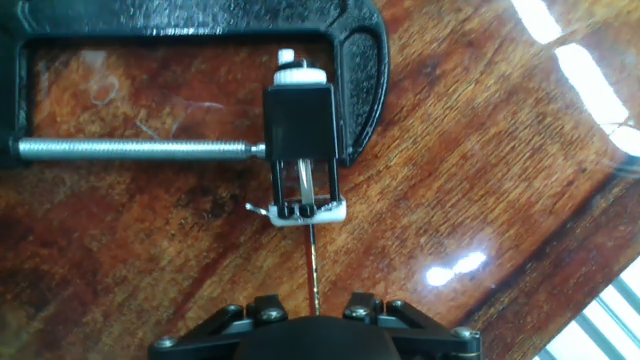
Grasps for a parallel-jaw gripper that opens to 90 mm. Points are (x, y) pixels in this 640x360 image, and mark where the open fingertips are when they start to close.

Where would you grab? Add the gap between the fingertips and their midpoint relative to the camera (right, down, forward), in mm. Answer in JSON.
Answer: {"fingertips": [[251, 141], [354, 138]], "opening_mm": 65, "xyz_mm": [-13, -23, 288]}

